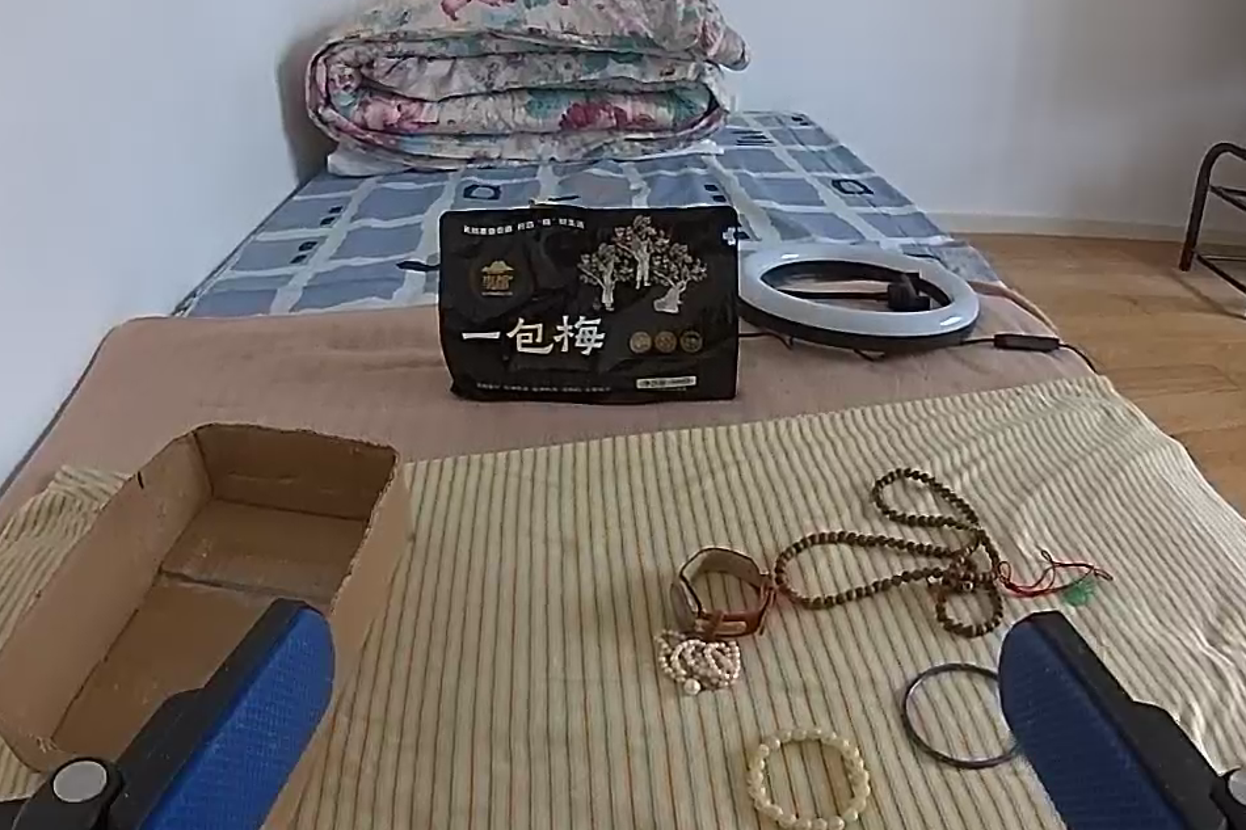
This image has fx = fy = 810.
Confirm or deny: the black bag is wider than 8 cm. (yes/no)
Answer:
yes
I want to know how far the folded flowery quilt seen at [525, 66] is from the camera. [cm] Reply in plain English.
Answer:
Depth: 126.0 cm.
Measure the black bag for me, longest side. [cm] Reply in plain English.
Answer:
About 23.5 cm.
Next: the open cardboard box or the black bag, which is closer to the camera? Reply in plain English.
Answer:
The open cardboard box, it seems.
What's the distance between the folded flowery quilt and the reddish strap seen at [725, 590] (cm)? Reply in plain English.
Answer:
The distance is about 106.1 cm.
